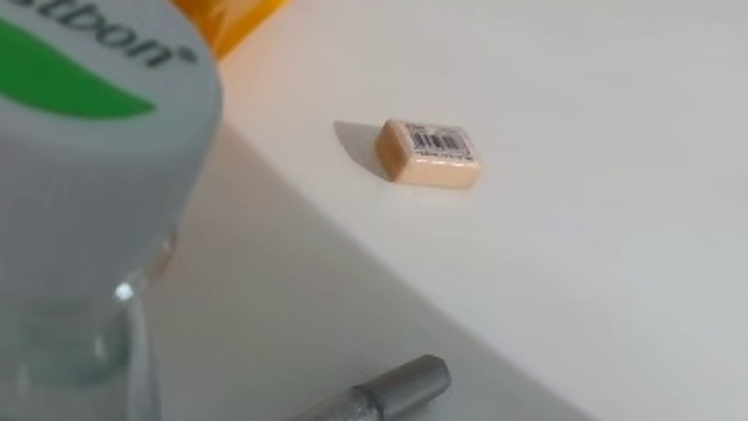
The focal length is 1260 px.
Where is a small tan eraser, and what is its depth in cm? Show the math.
Position in the image: (419, 154)
Endpoints: (379, 148), (477, 162)
Size in pixels = √((477 − 379)² + (162 − 148)²) = 99 px
Real size ≈ 3.4 cm
Distance = focal length × real size ÷ size in pixels = 1260 × 3.4 ÷ 99 = 43.3 cm
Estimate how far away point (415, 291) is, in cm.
39.6
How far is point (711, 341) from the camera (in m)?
0.43
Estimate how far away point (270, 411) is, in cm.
33.9
